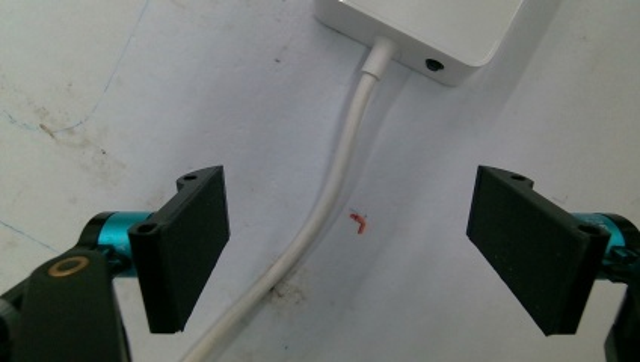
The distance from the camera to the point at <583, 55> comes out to 16.3 cm.
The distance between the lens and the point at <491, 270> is 16.8 cm.
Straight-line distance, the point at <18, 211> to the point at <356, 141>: 18.6 cm.
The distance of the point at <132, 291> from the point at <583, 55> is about 26.4 cm.
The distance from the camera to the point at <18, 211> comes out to 17.6 cm.
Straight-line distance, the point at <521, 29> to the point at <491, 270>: 12.4 cm.
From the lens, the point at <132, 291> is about 17.5 cm away.
